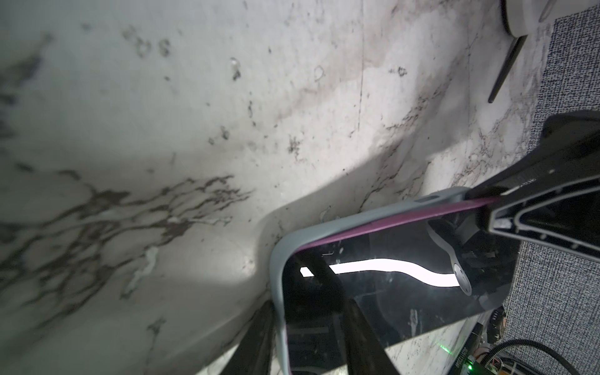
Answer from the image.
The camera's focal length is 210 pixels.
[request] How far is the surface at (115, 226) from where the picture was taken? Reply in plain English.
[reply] Roughly 58 mm from the viewpoint.
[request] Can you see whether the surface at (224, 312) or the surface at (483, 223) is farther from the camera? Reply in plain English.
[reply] I think the surface at (483, 223).
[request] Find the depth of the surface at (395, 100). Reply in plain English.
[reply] 125 mm.
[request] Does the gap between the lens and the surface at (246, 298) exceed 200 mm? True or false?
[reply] False
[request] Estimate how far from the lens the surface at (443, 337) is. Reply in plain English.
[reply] Roughly 297 mm from the viewpoint.
